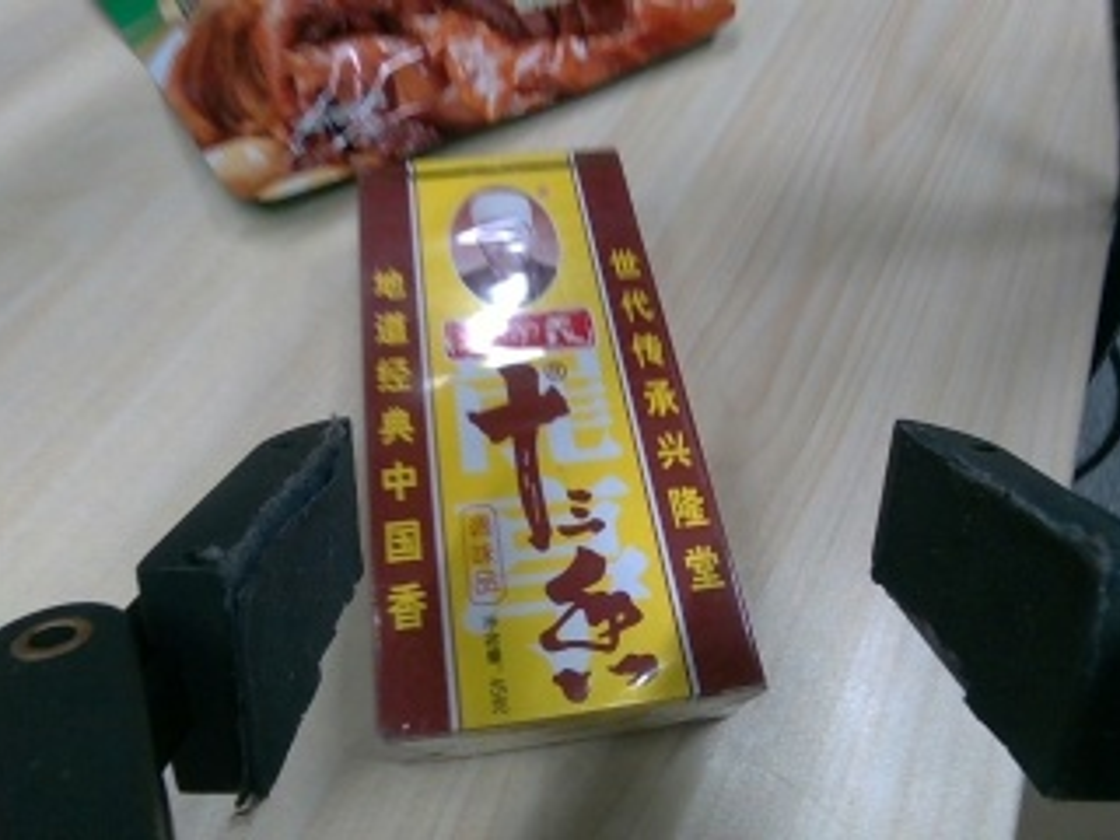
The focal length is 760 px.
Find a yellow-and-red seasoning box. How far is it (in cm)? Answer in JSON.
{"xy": [561, 614], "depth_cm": 11.8}
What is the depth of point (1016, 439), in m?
0.167
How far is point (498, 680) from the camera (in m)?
0.113
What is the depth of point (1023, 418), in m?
0.170
